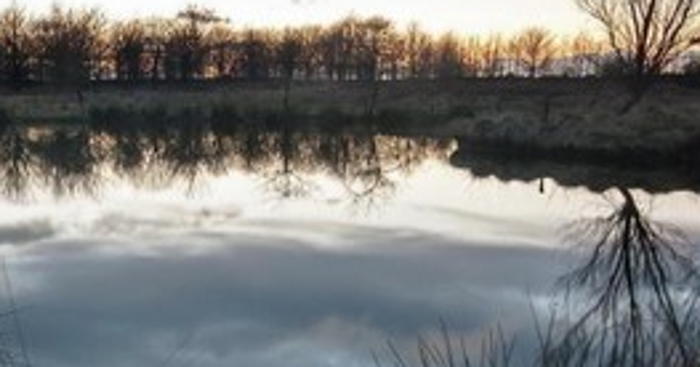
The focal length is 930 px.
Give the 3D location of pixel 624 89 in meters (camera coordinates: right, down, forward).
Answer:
(11.33, -4.03, 41.26)

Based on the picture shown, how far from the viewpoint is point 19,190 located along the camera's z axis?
65.2 feet

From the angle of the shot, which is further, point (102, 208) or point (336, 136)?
point (336, 136)

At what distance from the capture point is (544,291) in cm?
1074

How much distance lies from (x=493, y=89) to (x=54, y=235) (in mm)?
47597

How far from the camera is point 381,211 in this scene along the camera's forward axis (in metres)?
17.5

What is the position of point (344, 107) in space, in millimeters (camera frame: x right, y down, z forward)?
(-394, -3976, 48961)

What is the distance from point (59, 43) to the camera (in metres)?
67.4

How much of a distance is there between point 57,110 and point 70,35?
69.1 feet

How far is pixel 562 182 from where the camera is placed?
21.1 m

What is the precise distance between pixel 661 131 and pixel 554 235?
12902 millimetres

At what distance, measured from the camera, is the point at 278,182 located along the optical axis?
22234 mm

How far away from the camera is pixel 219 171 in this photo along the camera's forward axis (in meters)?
24.4

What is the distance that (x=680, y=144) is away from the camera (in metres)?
24.6

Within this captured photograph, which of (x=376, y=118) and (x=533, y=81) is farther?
(x=533, y=81)

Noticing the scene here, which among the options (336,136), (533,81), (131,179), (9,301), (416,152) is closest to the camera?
(9,301)

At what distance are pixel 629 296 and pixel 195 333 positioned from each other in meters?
4.54

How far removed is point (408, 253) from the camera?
13090 millimetres

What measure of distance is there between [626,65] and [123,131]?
793 inches

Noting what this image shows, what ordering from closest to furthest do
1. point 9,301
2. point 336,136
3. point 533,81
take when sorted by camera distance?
point 9,301, point 336,136, point 533,81

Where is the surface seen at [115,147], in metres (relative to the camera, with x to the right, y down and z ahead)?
(-8.01, -1.22, 31.04)

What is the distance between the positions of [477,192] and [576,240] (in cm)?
587

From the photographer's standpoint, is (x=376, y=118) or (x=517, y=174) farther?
(x=376, y=118)
